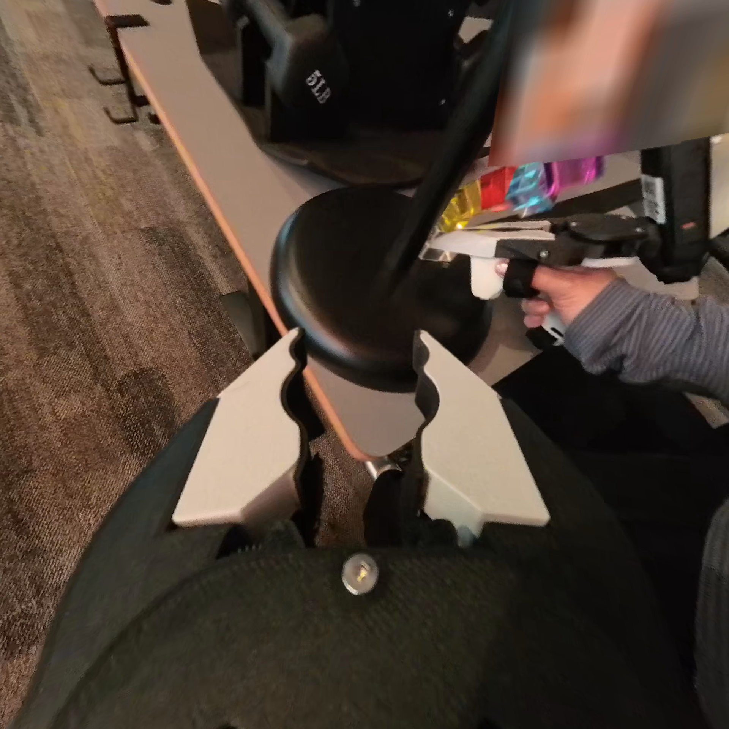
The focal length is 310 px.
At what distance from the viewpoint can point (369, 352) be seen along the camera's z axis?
267 mm

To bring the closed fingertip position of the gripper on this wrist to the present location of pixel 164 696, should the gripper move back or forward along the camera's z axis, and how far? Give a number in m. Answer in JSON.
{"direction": "back", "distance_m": 0.114}

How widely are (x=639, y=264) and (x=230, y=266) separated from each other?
1.11 m

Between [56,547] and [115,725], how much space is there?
999mm

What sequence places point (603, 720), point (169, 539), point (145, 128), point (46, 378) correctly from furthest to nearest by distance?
point (145, 128) > point (46, 378) > point (169, 539) > point (603, 720)

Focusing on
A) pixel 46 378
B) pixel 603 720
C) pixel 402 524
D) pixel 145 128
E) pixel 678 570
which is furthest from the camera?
pixel 145 128

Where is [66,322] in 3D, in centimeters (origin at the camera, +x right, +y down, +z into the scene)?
(-85.4, -12.1, 87.6)

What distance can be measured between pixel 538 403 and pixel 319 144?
0.46 m

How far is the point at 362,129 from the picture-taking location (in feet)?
1.41

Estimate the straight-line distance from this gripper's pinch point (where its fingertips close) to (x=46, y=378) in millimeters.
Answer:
1069

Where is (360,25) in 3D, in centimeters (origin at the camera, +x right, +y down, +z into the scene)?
(-0.4, -35.0, 31.6)

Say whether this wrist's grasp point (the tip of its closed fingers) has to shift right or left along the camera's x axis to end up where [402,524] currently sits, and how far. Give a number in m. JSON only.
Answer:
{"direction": "right", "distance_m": 0.038}

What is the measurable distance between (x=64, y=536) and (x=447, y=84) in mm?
1150

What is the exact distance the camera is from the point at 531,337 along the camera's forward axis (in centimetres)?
30.9

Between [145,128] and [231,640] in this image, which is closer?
[231,640]

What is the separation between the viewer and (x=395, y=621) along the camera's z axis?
45mm

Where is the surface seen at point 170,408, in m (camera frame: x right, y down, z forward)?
(-0.545, 0.124, 0.859)

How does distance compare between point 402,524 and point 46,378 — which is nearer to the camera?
point 402,524

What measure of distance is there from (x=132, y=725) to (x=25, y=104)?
1.93m

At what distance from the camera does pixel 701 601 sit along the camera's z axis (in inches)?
6.83

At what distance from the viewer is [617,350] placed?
24.7cm

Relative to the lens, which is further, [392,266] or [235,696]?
[392,266]

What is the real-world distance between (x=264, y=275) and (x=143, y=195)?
47.03 inches

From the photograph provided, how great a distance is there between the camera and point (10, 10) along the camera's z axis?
4.280 feet

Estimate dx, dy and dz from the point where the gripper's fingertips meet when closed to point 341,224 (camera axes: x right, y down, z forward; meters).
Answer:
(-0.023, -0.128, 0.161)

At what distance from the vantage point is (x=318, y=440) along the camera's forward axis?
0.93 meters

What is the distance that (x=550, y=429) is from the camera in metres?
0.46
